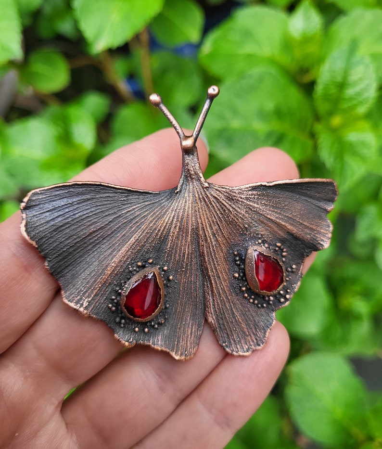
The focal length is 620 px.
Q: please estimate depth for the gemstone bezel setting at <131, 285>
(Unit: inches) Round it.
A: 6 inches
Q: Is the ginkgo leaf brooch at <180, 252> at less than 4.6 inches from the camera? Return a boolean.
A: false
Q: Compute the depth of the red teardrop gemstone at <143, 297> in camera coordinates. (Unit: inches) Round it.
A: 6 inches
Q: How far off is the butterfly wing at <118, 253> from whoever took this picture (inches)? Round it.
A: 6 inches
Q: Give me the depth of the spot at pixel <274, 201>. (Unit: inches) Round it.
A: 6 inches
Q: What's the 3D distance the butterfly wing at <118, 253> to the spot at pixel <85, 19> (inches)? Round it.
A: 3 inches
Q: Distance, the spot at pixel <277, 85> to the ginkgo leaf brooch at <180, 252> (inches)? Round it.
A: 2 inches
